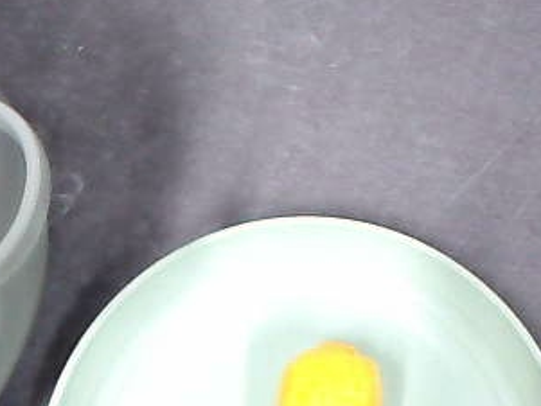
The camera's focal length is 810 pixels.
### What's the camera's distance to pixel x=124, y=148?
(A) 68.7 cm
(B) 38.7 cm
(B)

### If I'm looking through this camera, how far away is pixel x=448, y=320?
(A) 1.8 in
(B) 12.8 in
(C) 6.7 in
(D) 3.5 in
(B)

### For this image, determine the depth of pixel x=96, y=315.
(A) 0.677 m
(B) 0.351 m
(B)

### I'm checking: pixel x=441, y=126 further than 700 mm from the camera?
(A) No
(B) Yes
(A)

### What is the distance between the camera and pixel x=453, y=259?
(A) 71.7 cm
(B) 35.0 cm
(B)

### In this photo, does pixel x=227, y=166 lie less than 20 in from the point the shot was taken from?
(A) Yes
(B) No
(A)

